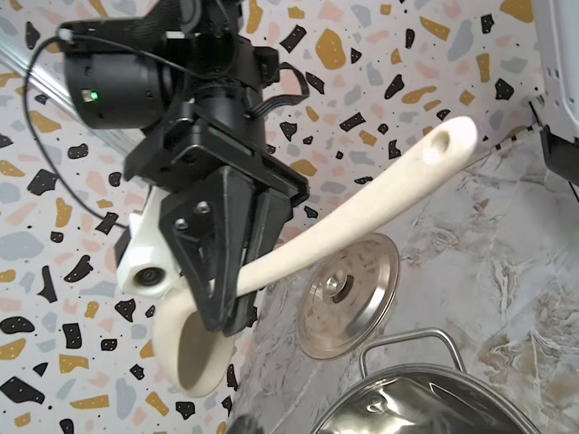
lens-to-flat round steel lid near (361,281) distance (inches) ... 26.0
pixel (547,325) observed depth (inches) ... 14.9
distant one of pixel (170,294), pixel (418,118) ... pixel (418,118)
pixel (547,189) observed depth (inches) ... 19.0
closest between pixel (134,159) and pixel (178,60) ... pixel (134,159)
camera-to-pixel (464,26) distance (inches) ... 22.6
